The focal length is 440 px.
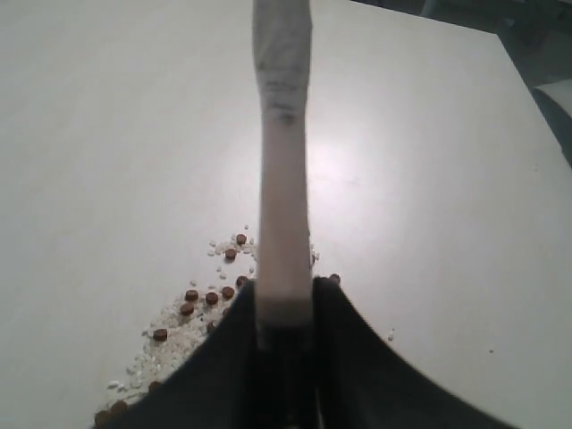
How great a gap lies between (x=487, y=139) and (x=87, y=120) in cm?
40.9

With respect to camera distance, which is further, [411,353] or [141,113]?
[141,113]

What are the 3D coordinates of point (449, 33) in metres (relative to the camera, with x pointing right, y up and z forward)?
(0.280, 0.274, 0.755)

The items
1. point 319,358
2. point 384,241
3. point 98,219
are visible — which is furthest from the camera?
point 384,241

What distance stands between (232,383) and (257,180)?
29.7 cm

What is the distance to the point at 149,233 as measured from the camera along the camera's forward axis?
0.981 feet

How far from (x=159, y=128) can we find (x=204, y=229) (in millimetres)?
130

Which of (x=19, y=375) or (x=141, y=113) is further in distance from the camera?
(x=141, y=113)

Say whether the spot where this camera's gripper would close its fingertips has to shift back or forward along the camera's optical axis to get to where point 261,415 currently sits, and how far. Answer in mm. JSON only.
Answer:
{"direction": "back", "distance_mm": 31}

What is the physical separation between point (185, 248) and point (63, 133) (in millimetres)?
159

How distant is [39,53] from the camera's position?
0.45 meters

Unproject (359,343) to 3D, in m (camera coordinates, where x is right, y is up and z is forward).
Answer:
(0.014, -0.028, 0.083)

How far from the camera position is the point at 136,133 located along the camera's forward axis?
0.38m

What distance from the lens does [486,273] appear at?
0.33m

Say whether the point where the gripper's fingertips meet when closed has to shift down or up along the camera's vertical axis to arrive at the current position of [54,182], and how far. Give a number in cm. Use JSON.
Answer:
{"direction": "up", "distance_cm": 4.0}

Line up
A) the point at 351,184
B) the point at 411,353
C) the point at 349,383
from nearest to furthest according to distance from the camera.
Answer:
the point at 349,383
the point at 411,353
the point at 351,184

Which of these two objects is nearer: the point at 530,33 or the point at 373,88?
the point at 373,88

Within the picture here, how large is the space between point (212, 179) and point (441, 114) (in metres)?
0.30

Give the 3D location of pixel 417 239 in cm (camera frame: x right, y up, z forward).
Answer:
(10.4, -3.5, 34.4)

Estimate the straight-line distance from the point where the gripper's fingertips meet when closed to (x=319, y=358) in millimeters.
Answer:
27

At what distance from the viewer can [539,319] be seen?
12.03 inches

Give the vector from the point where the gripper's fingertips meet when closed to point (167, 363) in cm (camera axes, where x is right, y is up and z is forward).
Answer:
(-6.3, -5.7, 11.5)

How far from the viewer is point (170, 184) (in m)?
0.34

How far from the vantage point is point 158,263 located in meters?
0.28

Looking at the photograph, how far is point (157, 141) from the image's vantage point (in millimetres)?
378

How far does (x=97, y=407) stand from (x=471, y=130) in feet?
1.48

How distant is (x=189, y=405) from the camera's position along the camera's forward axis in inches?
2.55
